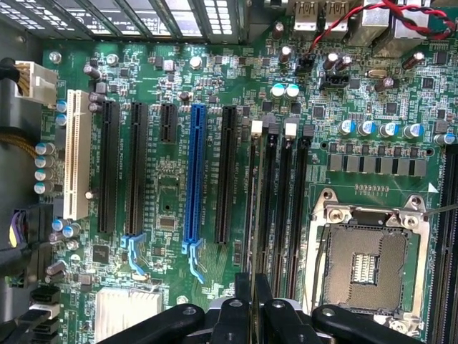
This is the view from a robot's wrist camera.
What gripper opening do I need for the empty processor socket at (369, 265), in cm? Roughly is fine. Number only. 5
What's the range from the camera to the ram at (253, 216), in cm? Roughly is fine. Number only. 19
